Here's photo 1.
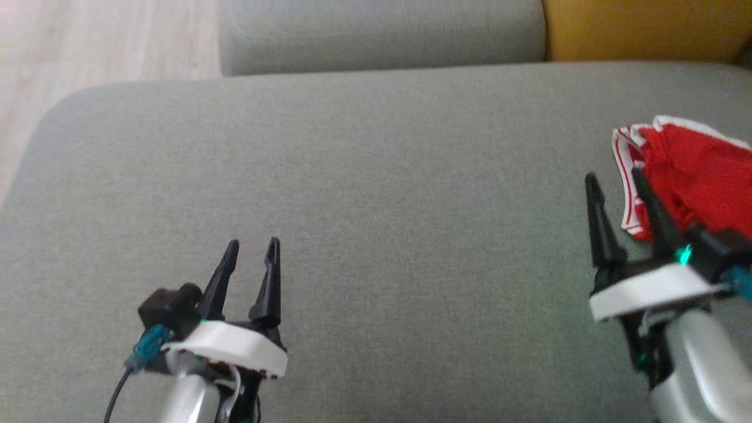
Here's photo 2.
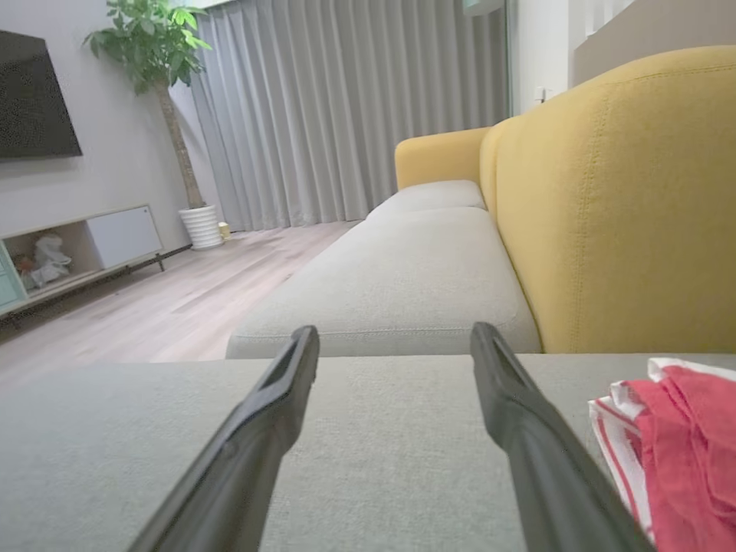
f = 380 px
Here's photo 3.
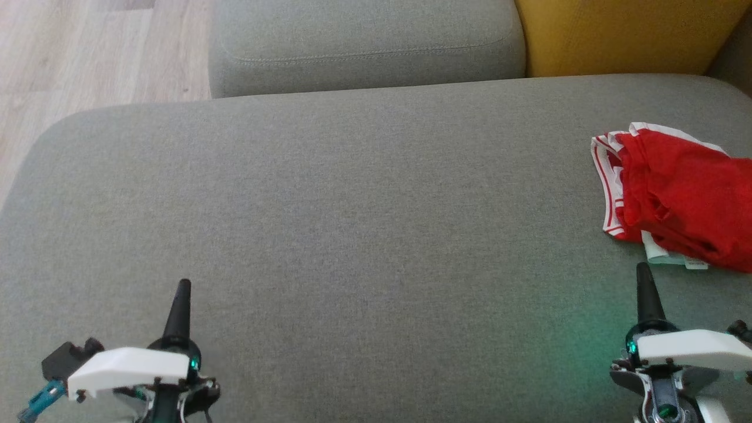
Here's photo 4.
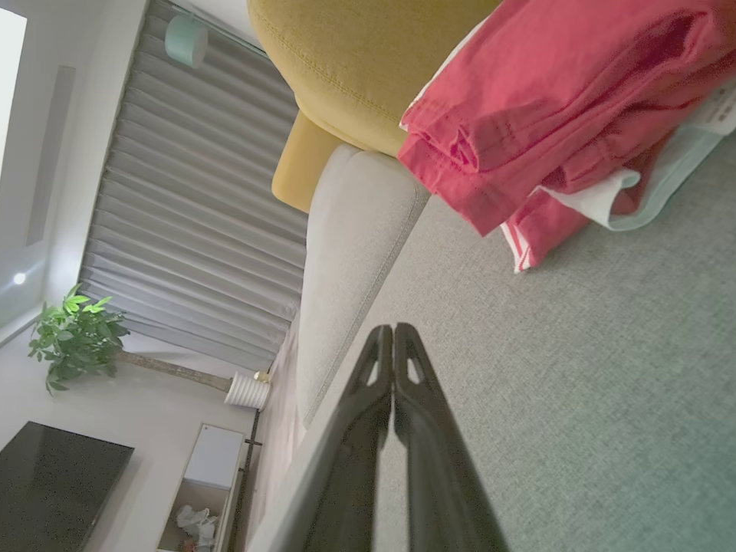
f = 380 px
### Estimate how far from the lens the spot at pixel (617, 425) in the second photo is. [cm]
Approximately 24.6cm

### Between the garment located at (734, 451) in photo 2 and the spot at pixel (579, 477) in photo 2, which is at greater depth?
The garment located at (734, 451) in photo 2

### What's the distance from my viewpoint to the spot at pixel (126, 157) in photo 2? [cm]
Approximately 308.8cm

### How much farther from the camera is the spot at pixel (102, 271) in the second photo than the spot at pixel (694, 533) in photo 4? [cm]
235.8cm

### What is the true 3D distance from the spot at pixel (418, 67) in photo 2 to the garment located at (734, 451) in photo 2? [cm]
Approximately 384.8cm

